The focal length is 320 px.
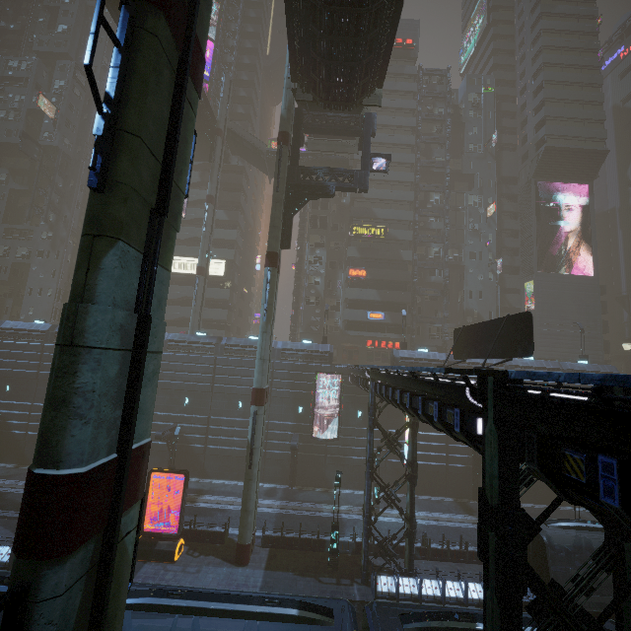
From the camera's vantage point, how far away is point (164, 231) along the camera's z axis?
6.53m

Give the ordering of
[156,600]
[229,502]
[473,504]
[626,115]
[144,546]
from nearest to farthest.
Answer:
[156,600] → [144,546] → [229,502] → [473,504] → [626,115]

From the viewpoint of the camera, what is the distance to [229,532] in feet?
71.7

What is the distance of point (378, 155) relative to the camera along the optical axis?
79.5 ft

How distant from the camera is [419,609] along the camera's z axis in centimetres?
1634

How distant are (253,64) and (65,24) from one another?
110 ft

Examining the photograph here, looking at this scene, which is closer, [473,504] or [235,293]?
[473,504]

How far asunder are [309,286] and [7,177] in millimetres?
52505

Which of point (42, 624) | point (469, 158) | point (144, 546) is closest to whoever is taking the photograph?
point (42, 624)

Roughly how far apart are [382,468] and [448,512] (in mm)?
6545

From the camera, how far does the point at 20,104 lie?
49531 mm

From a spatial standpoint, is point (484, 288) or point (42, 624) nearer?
point (42, 624)

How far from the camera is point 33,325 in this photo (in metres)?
33.9

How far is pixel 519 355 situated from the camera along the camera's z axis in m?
14.3

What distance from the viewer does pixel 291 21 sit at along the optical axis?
16875 millimetres

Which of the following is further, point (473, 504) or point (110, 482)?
point (473, 504)

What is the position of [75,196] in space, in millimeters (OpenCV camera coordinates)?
(-38665, -19134, 50812)

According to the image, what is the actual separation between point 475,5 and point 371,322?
70.2 meters

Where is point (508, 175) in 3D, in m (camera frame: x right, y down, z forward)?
(31.27, -22.63, 51.19)

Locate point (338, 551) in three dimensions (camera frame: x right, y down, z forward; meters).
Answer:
(1.39, 14.20, 18.97)

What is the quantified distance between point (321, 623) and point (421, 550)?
1505 cm

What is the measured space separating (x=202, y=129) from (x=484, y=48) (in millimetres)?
54900

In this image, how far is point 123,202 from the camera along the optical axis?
17.1 ft
